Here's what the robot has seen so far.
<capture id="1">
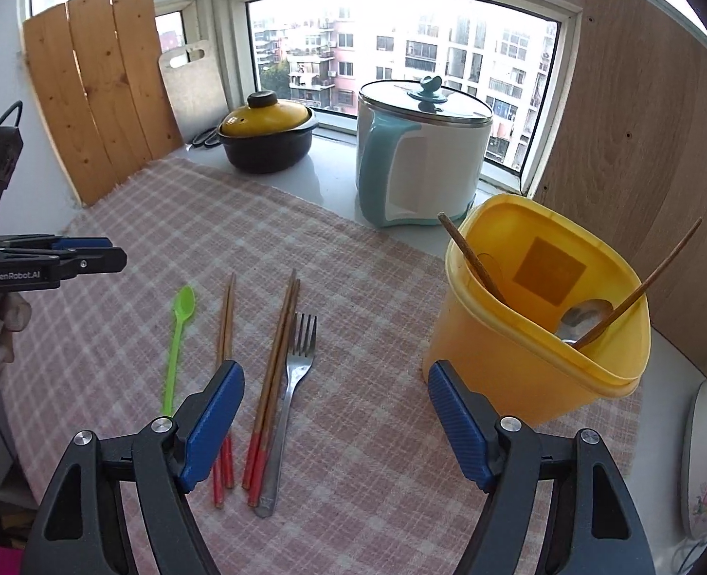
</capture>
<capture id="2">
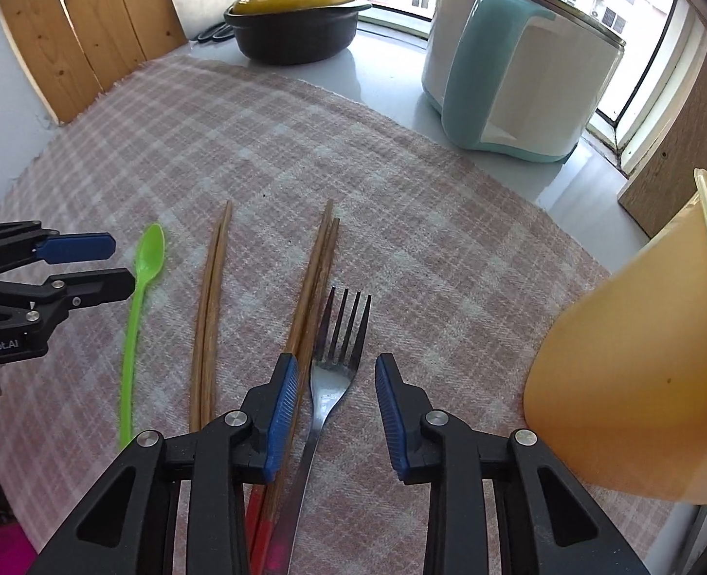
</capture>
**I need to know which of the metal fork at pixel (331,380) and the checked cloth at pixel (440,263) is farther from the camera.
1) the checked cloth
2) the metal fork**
1)

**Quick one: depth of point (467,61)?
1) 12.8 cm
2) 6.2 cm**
1)

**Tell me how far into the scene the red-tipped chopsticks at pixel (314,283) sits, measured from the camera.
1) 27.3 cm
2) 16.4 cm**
2)

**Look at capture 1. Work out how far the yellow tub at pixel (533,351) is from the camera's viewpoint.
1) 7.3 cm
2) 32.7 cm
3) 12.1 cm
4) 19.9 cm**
3)

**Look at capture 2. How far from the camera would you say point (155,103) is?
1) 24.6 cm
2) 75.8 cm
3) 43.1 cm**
1)

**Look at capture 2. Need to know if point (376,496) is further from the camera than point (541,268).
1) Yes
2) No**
2)

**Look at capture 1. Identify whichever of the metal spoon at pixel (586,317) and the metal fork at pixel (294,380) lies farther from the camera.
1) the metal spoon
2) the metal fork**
2)

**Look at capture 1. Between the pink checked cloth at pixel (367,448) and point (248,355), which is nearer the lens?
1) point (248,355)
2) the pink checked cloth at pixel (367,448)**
2)

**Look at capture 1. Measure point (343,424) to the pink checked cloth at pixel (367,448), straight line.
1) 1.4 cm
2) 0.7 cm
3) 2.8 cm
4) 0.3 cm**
3)

